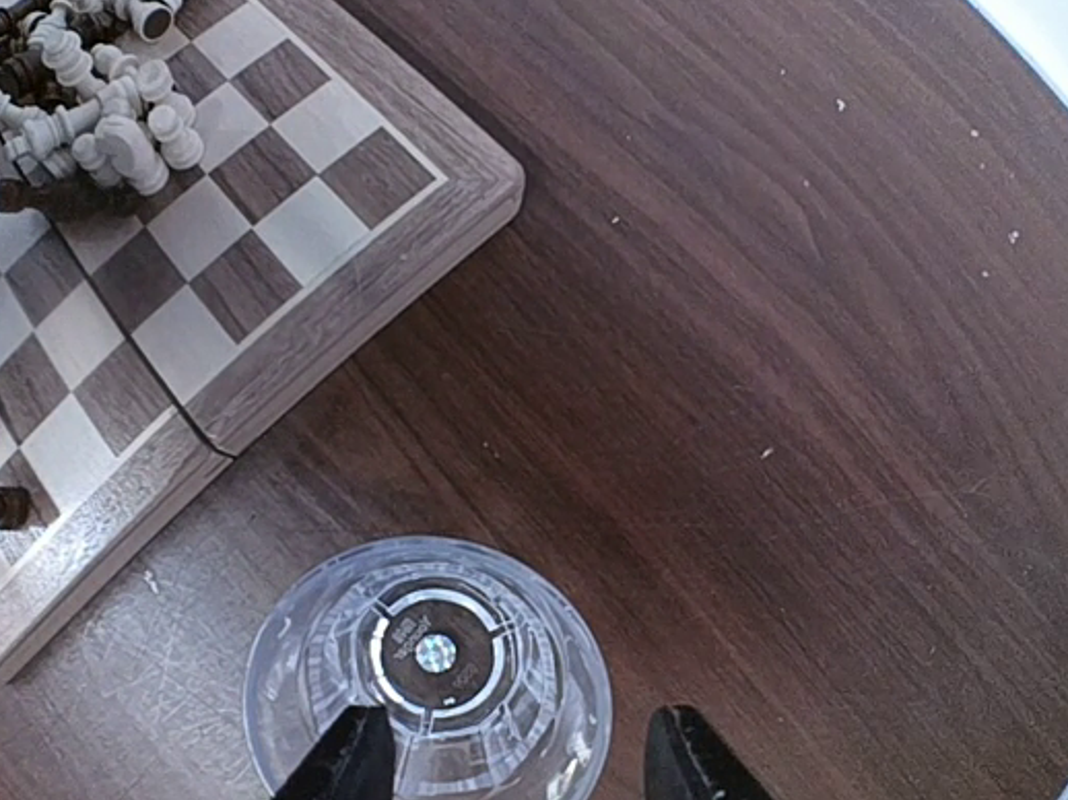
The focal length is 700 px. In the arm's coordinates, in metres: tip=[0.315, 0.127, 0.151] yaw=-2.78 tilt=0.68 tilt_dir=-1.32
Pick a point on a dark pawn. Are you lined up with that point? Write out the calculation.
Dark pawn: at (5, 508)
Going straight down, the gripper lands at: (483, 637)
Error right in the picture ~ -0.164 m
Error up in the picture ~ 0.036 m
Picture right, in the arm's axes = (cos(yaw), sin(yaw)) = (cos(-2.78), sin(-2.78)) = (-0.935, -0.354)
Picture up, in the arm's axes = (-sin(yaw), cos(yaw)) = (0.354, -0.935)
Move = error right * picture right + error up * picture up = -0.164 * (-0.935, -0.354) + 0.036 * (0.354, -0.935) = (0.166, 0.024) m
New position = tip + move = (0.315, 0.127) + (0.166, 0.024) = (0.481, 0.151) m
Distance to move = sqrt(0.166**2 + 0.024**2) = 0.168 m
Lined up (within 0.02 m)? 0.168 >= 0.02, so no
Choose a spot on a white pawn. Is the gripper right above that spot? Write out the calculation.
White pawn: at (178, 143)
Going straight down, the gripper lands at: (483, 637)
Error right in the picture ~ -0.110 m
Error up in the picture ~ 0.165 m
Picture right, in the arm's axes = (cos(yaw), sin(yaw)) = (cos(-2.78), sin(-2.78)) = (-0.935, -0.354)
Picture up, in the arm's axes = (-sin(yaw), cos(yaw)) = (0.354, -0.935)
Move = error right * picture right + error up * picture up = -0.110 * (-0.935, -0.354) + 0.165 * (0.354, -0.935) = (0.161, -0.115) m
New position = tip + move = (0.315, 0.127) + (0.161, -0.115) = (0.476, 0.012) m
Distance to move = sqrt(0.161**2 + (-0.115)**2) = 0.198 m
Lined up (within 0.02 m)? 0.198 >= 0.02, so no
